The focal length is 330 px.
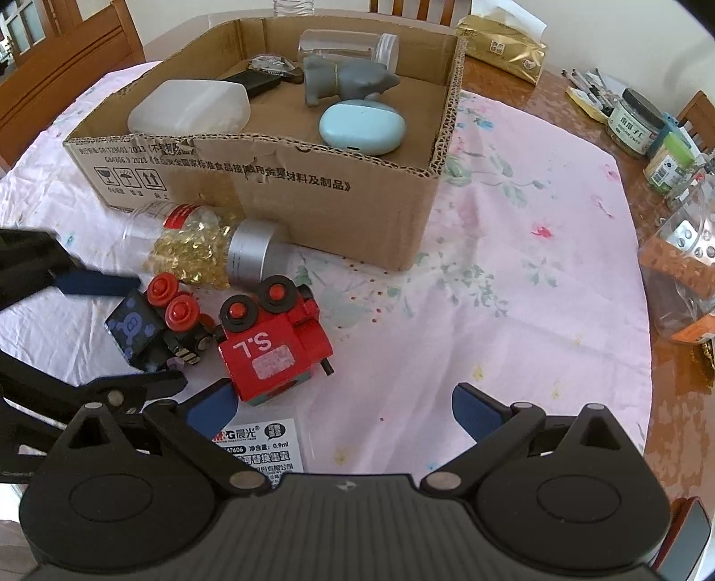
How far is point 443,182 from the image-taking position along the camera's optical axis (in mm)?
225

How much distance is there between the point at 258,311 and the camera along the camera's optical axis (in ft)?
0.491

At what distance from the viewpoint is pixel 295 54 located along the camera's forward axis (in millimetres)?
284

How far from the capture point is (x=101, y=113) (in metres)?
0.167

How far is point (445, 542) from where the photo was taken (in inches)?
1.47

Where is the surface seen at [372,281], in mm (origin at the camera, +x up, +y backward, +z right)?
(14, -189, 15)

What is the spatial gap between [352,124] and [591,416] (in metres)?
0.208

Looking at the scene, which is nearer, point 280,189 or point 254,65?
point 280,189

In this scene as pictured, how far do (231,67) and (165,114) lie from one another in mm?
172

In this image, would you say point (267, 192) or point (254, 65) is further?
point (254, 65)

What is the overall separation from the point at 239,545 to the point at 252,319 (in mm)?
118

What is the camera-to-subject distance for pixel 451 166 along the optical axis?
23.4 cm

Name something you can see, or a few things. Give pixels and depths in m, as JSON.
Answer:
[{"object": "capsule bottle", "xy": [201, 247], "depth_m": 0.154}, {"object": "red toy train", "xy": [273, 344], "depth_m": 0.144}]

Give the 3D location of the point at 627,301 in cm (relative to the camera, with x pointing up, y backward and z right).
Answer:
(0.4, -18.8, 21.6)

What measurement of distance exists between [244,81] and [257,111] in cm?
5.2

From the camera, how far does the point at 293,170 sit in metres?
0.136

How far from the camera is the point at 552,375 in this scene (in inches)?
6.53

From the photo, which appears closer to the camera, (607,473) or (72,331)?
(607,473)
